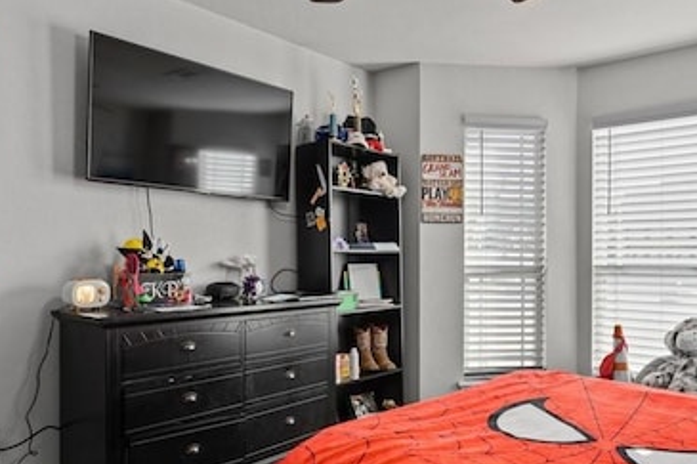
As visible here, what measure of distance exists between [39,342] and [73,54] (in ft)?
4.33

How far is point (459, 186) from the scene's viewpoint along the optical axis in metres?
4.06

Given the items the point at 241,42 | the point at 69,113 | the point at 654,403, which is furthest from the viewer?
the point at 241,42

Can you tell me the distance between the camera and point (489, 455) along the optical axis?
144cm

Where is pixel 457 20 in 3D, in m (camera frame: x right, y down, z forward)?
(0.62, -1.19, 3.33)

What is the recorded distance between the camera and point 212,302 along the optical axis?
3062 millimetres

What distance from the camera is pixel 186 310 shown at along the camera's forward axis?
105 inches

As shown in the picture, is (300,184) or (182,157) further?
(300,184)

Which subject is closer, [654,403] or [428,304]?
[654,403]

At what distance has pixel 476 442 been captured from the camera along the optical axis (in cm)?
155

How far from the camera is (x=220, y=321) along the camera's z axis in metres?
2.77

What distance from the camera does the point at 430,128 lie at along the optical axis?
4092 millimetres

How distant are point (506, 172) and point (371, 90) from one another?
1165mm

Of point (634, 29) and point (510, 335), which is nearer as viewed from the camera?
point (634, 29)

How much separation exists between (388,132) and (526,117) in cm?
99

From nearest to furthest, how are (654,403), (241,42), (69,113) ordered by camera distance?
1. (654,403)
2. (69,113)
3. (241,42)

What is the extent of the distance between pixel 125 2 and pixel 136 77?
0.43 metres

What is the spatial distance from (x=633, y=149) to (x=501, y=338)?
159 cm

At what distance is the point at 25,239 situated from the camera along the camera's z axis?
2.70m

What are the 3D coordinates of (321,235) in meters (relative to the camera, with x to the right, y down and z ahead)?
(-0.15, 0.03, 3.63)

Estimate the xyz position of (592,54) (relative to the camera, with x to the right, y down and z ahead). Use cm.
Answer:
(162, -117, 381)

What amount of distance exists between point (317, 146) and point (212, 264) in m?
0.98

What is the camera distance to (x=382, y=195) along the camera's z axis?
391cm
